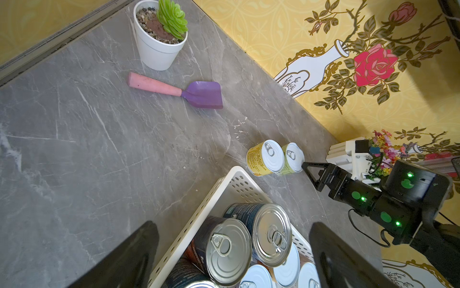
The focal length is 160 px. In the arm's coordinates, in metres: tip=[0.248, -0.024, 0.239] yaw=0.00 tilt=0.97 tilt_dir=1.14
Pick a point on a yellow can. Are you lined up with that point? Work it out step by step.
Yellow can: pixel (256, 161)
Where the gripper would land if lowered straight down: (161, 216)
Error right in the image ≈ 0.187 m
Error up in the image ≈ 0.109 m
Image right, in the arm's axes = (cos(yaw), sin(yaw)) = (cos(0.00), sin(0.00)) = (1.000, 0.000)
Image up, in the arm's axes = (-sin(yaw), cos(yaw)) = (0.000, 1.000)
Move = error right × image right + error up × image up = 0.187 × (1.000, 0.000) + 0.109 × (0.000, 1.000) = (0.187, 0.109) m
New position = tip + move = (0.248, -0.024) + (0.187, 0.109) = (0.435, 0.085) m
Length of the move = √(0.187² + 0.109²) = 0.216 m
Lined up (within 0.02 m)? 0.216 ≥ 0.02, so no
